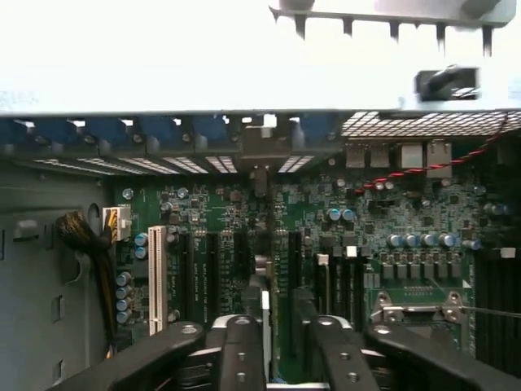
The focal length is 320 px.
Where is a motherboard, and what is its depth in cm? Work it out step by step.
Pixel: (383, 252)
Edges: (118, 290), (477, 249)
Span in pixels = sqrt((477 - 118)**2 + (290 - 249)**2) = 361 px
True span ~ 27.1 cm
Distance = focal length * true span / span in pixels = 320 * 27.1 / 361 = 24.0 cm
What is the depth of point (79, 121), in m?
0.129
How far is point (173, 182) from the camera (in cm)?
24.3
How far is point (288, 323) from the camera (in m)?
0.241
